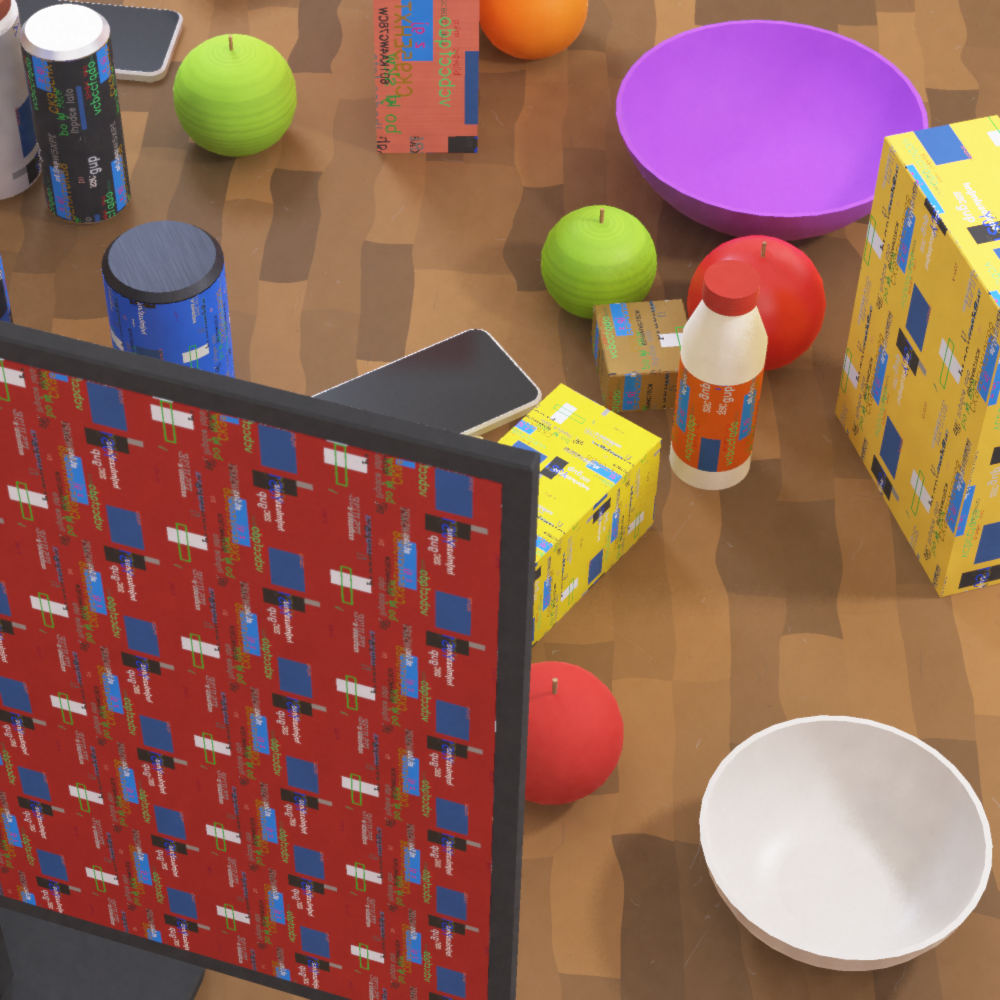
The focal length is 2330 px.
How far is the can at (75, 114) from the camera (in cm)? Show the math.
Actual size ~ 5.2 cm
Edges: (33, 120), (119, 108)
Size in the image = sqrt((119 - 33)**2 + (120 - 108)**2) = 87 px
Depth = focal length * actual size / size in the image = 2330 * 5.2 / 87 = 139.3 cm
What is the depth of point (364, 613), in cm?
74.7
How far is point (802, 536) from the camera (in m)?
1.30
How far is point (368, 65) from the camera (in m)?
1.58
